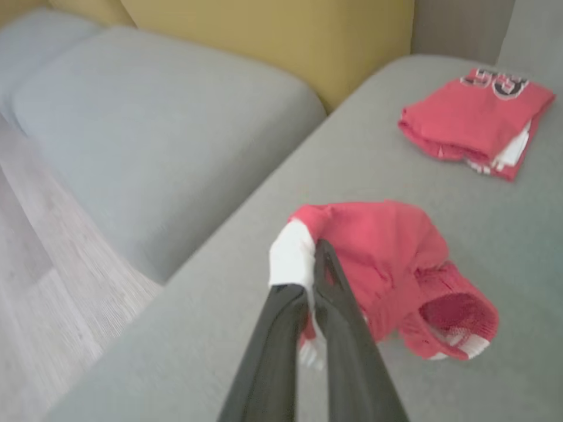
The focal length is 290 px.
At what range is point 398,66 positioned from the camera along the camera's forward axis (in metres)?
0.606

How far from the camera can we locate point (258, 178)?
25.11 inches

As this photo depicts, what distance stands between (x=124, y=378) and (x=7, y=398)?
2.624 ft

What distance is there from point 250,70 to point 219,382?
2.310 feet

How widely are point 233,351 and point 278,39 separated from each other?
70.0 centimetres

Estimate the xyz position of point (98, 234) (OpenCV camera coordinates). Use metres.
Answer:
(-0.658, 0.085, 1.081)

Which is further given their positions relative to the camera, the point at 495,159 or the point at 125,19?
the point at 125,19

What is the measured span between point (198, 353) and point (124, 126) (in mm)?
593

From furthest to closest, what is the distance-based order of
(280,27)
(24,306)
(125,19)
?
(125,19)
(24,306)
(280,27)

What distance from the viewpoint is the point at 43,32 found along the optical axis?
4.991 feet

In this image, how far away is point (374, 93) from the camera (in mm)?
560

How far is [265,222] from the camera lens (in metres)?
0.436

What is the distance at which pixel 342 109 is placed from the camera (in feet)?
1.851

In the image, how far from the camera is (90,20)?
1.435 m

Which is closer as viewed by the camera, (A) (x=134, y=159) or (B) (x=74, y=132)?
(A) (x=134, y=159)

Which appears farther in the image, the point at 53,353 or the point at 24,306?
the point at 24,306

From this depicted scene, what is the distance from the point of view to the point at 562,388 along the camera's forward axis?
0.773 ft

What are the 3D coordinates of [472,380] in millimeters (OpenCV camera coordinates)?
(188, 168, 253)

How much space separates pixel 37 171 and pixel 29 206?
0.242m

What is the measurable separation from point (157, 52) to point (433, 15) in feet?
2.658

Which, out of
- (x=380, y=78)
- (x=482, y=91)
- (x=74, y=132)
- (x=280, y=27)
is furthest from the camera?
(x=74, y=132)

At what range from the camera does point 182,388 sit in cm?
32.9

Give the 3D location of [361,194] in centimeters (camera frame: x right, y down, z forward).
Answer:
(11.5, -2.4, 40.5)
